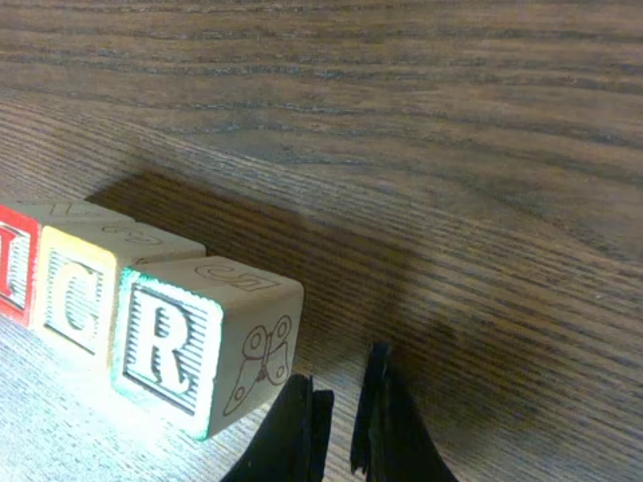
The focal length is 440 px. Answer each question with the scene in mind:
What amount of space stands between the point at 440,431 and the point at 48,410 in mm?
151

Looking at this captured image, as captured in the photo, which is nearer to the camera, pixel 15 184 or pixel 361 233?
pixel 361 233

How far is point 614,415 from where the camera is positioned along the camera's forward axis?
7.9 cm

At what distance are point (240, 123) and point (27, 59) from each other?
0.341 ft

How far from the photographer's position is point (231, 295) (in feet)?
0.29

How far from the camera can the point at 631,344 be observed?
77 mm

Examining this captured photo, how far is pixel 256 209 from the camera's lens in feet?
0.37

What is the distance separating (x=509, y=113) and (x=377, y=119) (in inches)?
1.08

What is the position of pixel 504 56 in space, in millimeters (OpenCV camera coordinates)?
(35, -36, 84)

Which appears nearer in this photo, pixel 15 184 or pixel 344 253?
pixel 344 253

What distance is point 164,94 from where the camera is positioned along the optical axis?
0.13 meters

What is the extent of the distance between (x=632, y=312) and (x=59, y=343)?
0.13m

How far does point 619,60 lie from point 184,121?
0.339 ft

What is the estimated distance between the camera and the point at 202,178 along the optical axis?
0.12 meters

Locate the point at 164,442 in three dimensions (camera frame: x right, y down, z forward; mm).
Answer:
(-50, 64, 136)

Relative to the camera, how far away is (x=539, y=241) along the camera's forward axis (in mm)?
83

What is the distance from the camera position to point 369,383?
0.288 ft

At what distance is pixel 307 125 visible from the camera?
0.10 metres

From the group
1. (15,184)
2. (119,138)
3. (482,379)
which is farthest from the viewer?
(15,184)

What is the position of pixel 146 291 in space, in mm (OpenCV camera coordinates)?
(-38, 11, 93)

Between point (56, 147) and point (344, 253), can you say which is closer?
point (344, 253)

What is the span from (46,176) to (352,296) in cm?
12.6

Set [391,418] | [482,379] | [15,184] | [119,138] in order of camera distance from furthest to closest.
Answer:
1. [15,184]
2. [119,138]
3. [482,379]
4. [391,418]
